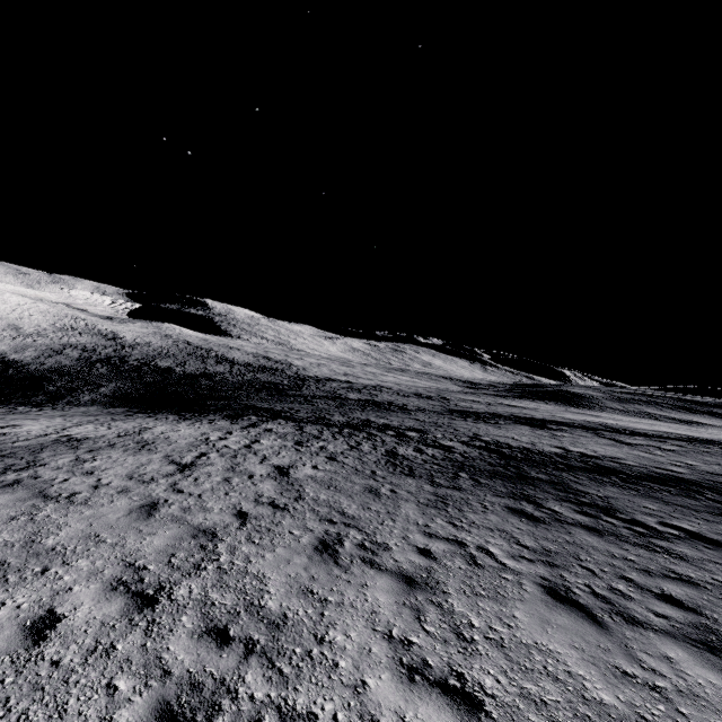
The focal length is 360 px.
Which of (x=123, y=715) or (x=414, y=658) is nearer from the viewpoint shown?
(x=123, y=715)

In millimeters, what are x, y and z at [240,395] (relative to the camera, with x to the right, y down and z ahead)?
(-15517, 4444, 46625)

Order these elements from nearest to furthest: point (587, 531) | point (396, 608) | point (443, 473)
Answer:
point (396, 608), point (587, 531), point (443, 473)

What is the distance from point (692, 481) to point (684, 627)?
11.7 metres

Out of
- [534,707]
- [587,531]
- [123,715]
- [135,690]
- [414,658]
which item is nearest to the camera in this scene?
[123,715]

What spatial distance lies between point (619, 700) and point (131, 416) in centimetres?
3236

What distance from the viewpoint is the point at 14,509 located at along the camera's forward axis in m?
7.30

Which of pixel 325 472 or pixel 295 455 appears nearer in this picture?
pixel 325 472

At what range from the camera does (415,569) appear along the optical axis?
648cm

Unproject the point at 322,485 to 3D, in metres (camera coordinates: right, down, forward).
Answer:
(-1.20, 3.85, 11.14)

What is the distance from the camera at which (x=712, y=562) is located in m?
7.62

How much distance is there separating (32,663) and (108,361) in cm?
8097

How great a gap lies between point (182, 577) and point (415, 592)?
11.9 ft

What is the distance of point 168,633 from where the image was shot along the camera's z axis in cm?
431

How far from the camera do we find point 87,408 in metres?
38.2

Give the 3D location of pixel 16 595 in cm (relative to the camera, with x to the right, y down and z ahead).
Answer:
(-446, 303, 468)

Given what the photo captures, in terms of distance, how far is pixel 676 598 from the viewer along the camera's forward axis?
20.4ft

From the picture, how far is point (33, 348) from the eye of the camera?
69.6 meters

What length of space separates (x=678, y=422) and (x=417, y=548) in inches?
2768

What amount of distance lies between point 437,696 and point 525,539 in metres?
5.33

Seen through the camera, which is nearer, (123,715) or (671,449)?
(123,715)

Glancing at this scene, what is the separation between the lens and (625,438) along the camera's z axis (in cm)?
2367

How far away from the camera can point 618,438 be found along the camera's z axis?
23547mm
